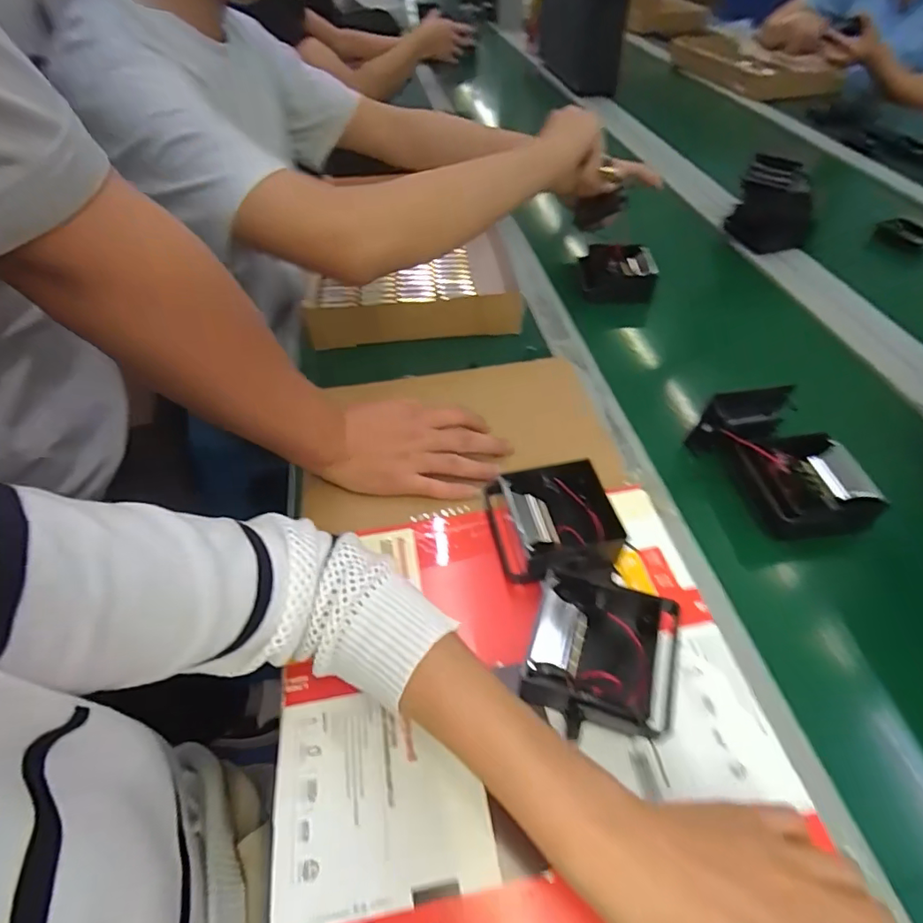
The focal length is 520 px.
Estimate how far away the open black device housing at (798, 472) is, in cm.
46.1
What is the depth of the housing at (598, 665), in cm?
35.7
